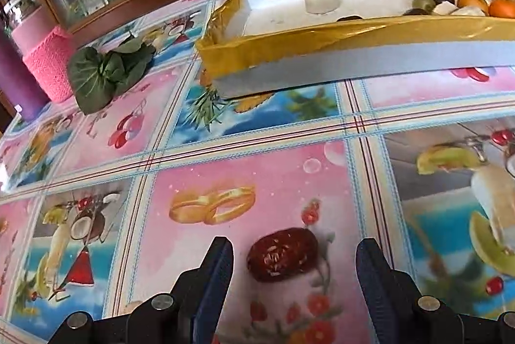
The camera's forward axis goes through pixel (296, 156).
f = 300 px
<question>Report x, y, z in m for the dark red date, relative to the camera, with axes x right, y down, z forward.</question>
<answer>(-0.004, 0.040, 0.123)</answer>
